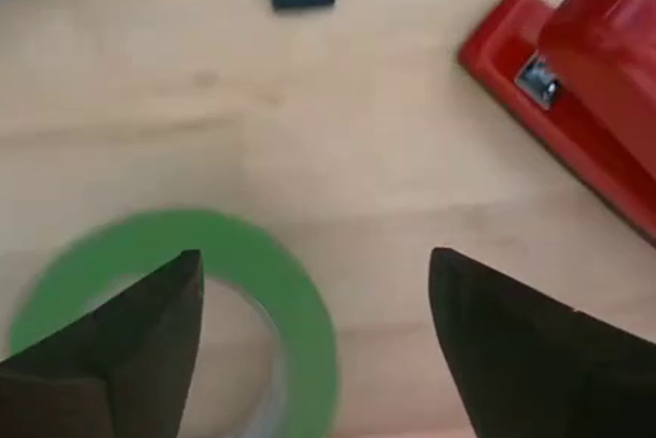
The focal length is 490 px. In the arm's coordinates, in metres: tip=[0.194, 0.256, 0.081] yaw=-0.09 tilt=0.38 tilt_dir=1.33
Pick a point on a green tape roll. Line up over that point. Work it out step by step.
Green tape roll: at (131, 245)
Going straight down, the gripper lands at: (286, 234)
Gap right in the picture ~ -0.058 m
Gap up in the picture ~ -0.002 m
Picture right, in the arm's axes = (cos(yaw), sin(yaw)) = (cos(-0.09), sin(-0.09)) = (0.996, -0.090)
Picture up, in the arm's axes = (-sin(yaw), cos(yaw)) = (0.090, 0.996)
Move = gap right * picture right + gap up * picture up = -0.058 * (0.996, -0.090) + (-0.002) * (0.090, 0.996) = (-0.058, 0.003) m
Target = tip + move = (0.194, 0.256) + (-0.058, 0.003) = (0.136, 0.259) m
Length of the move = sqrt((-0.058)**2 + 0.003**2) = 0.058 m
Lined up to begin with (within 0.02 m)? 0.058 >= 0.02, so no
